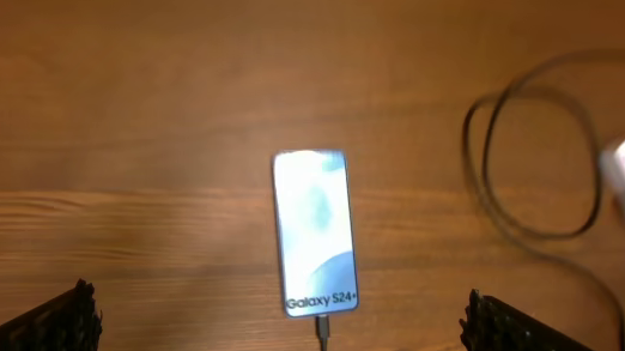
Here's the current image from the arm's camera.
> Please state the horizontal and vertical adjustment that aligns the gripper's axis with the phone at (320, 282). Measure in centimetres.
right: 3.5 centimeters, then down: 18.9 centimeters
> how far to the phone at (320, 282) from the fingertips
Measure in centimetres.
~29.4 centimeters
